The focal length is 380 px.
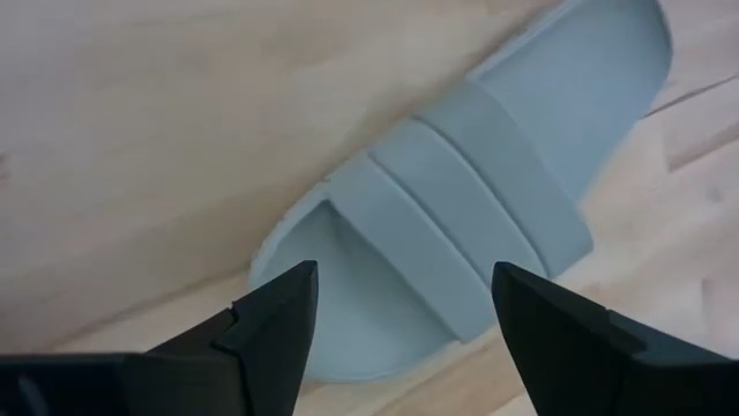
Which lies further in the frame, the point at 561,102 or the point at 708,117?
the point at 708,117

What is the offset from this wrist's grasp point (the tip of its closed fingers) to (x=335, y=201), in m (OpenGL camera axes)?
(-0.026, 0.023, -0.053)

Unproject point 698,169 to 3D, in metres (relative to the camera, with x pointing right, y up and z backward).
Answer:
(0.235, 0.031, -0.268)

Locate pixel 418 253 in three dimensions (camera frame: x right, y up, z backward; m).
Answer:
(0.020, -0.019, -0.167)

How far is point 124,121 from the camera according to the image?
15.5 centimetres

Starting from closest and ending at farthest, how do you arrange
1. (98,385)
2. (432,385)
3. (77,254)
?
(98,385) < (77,254) < (432,385)

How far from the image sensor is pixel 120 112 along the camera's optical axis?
0.506 ft

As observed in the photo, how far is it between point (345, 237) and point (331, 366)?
63 millimetres

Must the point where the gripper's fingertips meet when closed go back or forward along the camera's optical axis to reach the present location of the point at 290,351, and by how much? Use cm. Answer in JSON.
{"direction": "back", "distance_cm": 2.9}

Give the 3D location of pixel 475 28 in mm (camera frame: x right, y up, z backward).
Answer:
(55, 99, -201)

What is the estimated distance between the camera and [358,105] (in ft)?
0.61

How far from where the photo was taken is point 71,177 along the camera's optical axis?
151mm

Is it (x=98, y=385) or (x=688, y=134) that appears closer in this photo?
(x=98, y=385)

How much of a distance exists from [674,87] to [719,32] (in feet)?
0.18

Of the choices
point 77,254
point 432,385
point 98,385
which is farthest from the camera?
point 432,385

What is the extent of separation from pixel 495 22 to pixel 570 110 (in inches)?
2.50

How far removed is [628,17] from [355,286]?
20.0cm

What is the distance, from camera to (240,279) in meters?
0.18

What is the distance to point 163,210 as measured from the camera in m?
0.16

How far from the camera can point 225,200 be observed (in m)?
0.17

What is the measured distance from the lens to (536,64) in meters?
0.19

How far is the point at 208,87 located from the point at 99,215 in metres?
0.07

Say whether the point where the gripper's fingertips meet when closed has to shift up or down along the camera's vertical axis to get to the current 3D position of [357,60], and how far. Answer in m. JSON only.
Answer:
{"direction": "up", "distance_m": 0.093}

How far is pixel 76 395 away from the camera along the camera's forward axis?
0.04 m

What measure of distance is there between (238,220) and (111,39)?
89 millimetres

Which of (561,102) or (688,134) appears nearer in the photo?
(561,102)

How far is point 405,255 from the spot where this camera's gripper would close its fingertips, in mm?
58
